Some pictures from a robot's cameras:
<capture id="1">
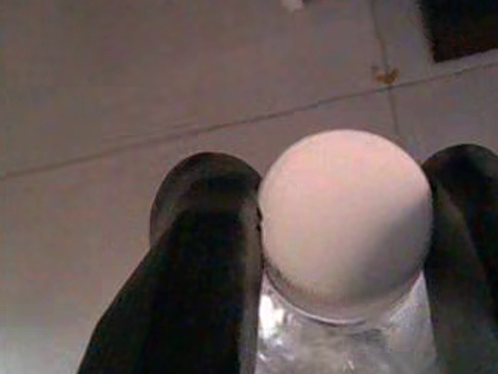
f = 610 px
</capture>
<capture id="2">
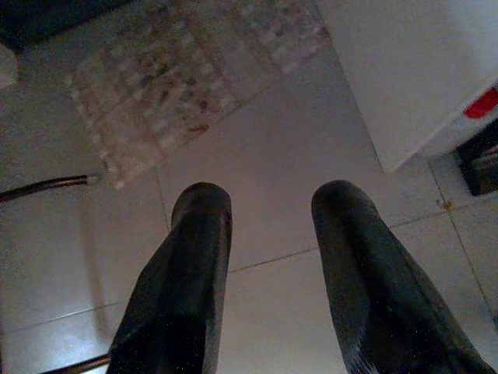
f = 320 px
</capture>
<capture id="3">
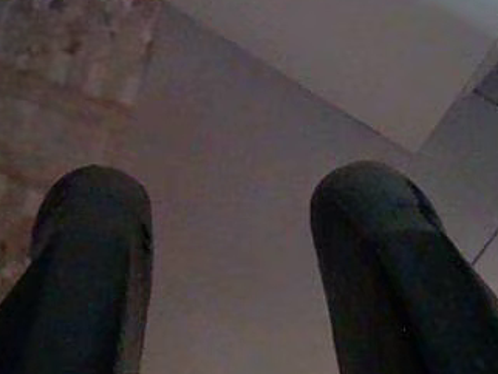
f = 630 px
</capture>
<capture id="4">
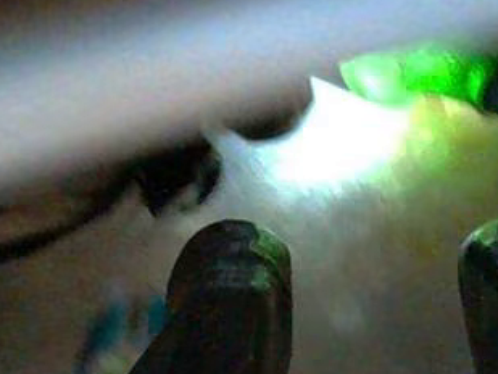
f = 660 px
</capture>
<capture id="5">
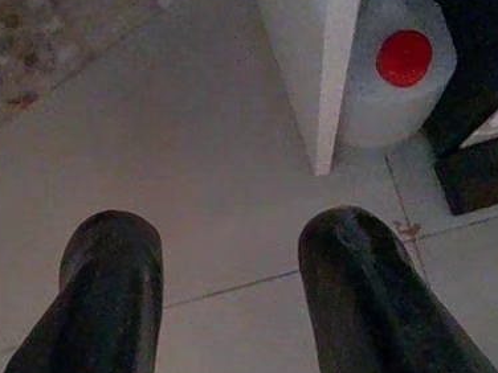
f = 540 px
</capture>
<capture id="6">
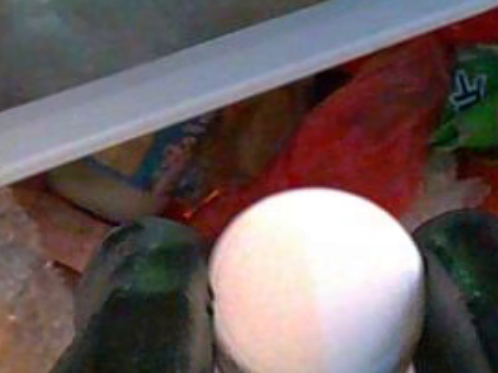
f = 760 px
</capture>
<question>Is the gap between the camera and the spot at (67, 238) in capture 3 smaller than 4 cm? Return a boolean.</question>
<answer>False</answer>
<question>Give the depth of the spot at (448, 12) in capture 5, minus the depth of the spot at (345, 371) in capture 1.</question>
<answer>34.6 cm.</answer>
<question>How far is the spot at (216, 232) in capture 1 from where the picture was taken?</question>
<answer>7.5 cm.</answer>
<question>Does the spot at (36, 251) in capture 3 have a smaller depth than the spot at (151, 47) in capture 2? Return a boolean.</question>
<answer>True</answer>
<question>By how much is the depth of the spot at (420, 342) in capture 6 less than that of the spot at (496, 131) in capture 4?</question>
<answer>25.7 cm.</answer>
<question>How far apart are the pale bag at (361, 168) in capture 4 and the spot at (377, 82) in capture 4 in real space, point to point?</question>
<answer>7.0 cm.</answer>
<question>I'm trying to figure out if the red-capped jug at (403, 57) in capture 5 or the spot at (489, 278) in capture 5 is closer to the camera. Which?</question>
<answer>The red-capped jug at (403, 57) in capture 5.</answer>
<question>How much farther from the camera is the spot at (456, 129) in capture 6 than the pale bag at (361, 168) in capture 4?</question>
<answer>7.6 cm.</answer>
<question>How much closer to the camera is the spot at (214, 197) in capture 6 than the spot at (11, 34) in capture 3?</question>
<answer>26.4 cm.</answer>
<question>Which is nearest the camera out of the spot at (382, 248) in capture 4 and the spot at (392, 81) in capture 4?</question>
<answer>The spot at (382, 248) in capture 4.</answer>
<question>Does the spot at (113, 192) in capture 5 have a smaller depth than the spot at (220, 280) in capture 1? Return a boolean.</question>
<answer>False</answer>
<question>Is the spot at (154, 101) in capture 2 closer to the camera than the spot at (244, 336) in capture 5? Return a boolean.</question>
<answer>False</answer>
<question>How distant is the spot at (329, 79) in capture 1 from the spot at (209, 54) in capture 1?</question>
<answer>13.5 cm.</answer>
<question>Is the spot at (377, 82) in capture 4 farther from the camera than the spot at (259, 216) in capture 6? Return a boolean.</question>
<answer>True</answer>
